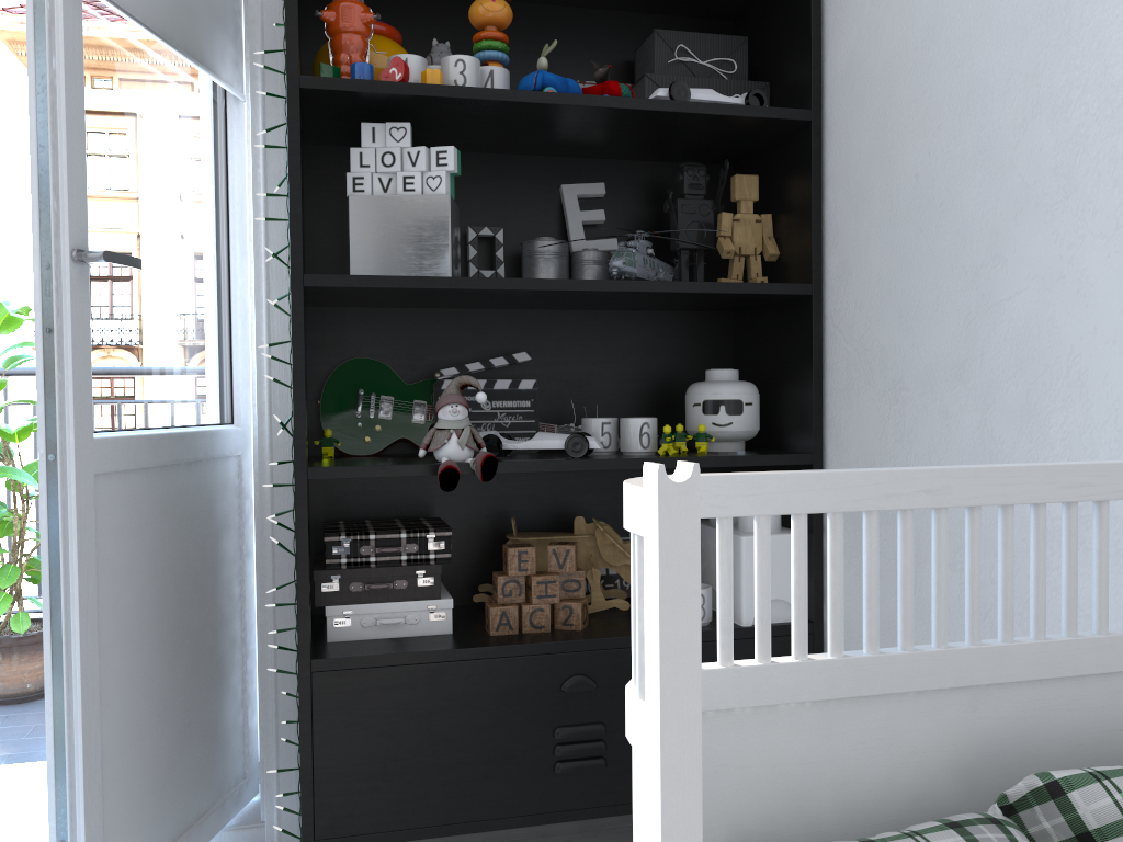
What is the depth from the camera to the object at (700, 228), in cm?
187.7
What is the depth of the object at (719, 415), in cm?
185.4
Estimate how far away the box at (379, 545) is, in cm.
173.6
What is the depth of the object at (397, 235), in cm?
165.4
